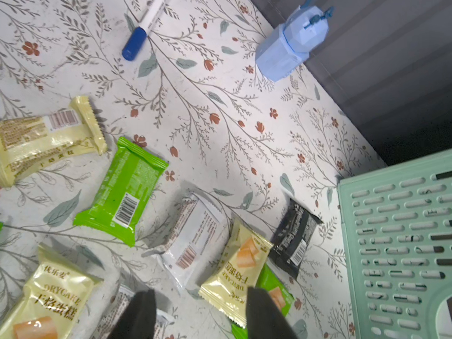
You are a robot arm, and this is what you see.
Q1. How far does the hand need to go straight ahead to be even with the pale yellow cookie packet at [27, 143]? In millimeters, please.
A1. 123 millimeters

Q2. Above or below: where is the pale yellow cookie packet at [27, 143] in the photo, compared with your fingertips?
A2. above

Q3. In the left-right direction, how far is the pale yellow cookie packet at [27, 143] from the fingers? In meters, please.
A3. left: 0.133 meters

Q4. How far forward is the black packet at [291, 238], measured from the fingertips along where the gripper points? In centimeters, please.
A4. 16.9 centimeters

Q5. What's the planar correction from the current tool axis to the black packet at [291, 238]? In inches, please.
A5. right: 4.4 inches; down: 5.2 inches

